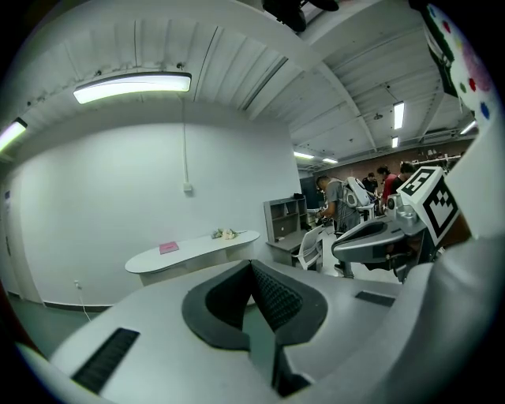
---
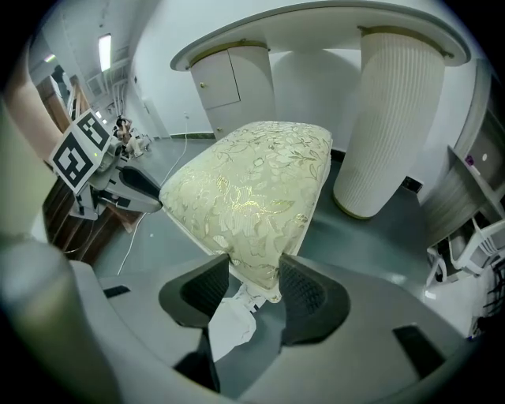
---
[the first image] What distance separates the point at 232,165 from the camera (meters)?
Close to 1.56m.
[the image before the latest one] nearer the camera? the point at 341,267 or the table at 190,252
It looks like the table at 190,252 is nearer.
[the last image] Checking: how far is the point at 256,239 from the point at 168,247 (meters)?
roughly 0.66m
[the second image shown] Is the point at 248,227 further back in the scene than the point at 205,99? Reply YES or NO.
NO
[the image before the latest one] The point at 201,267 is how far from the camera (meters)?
Roughly 1.21m.
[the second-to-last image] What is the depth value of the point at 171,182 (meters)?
It's 1.15m away.
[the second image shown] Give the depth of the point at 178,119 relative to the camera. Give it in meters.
1.55m or so.
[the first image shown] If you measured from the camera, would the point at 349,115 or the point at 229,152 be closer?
The point at 229,152 sits closer.
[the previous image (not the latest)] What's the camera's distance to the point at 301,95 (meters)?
That's 1.55m.
